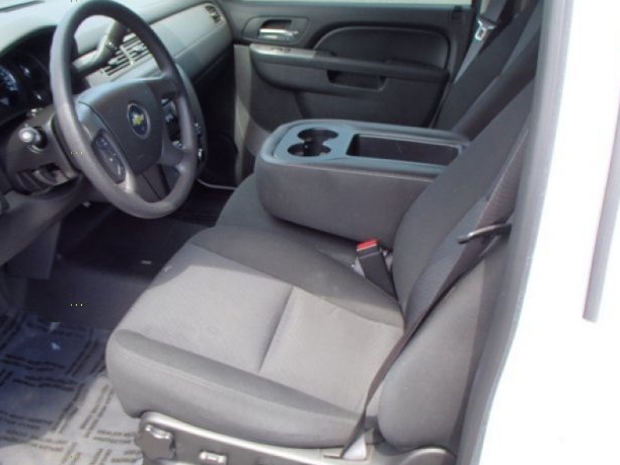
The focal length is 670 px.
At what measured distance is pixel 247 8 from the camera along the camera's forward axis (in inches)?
97.3

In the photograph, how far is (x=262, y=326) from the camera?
1.21 m

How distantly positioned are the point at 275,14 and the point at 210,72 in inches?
13.7

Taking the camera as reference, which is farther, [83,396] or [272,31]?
[272,31]

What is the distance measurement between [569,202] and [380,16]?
183cm

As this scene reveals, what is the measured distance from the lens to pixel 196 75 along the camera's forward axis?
7.02ft

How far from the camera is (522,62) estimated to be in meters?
1.48

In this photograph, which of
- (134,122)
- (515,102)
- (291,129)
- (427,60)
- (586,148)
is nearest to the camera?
(586,148)

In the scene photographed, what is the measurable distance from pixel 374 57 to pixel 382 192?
998mm

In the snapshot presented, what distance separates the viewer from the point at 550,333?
648 mm

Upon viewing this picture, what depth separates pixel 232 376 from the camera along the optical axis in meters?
1.06

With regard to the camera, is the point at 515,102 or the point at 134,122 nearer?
the point at 515,102

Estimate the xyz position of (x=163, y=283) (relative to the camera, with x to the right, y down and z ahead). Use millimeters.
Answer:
(-279, 97, 1270)

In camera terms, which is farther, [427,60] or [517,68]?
[427,60]

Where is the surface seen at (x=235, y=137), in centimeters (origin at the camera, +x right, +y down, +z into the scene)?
(-28, -36, 254)

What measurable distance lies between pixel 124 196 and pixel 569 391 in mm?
896

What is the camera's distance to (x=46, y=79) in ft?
4.79

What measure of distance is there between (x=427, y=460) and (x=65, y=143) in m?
0.86

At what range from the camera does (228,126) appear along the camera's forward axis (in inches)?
100

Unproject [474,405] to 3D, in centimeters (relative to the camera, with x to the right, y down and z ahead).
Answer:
(19, 21, 80)

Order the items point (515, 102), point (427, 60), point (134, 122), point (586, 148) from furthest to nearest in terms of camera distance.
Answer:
point (427, 60)
point (134, 122)
point (515, 102)
point (586, 148)

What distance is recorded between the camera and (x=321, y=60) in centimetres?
237

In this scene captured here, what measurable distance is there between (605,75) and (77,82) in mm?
1191
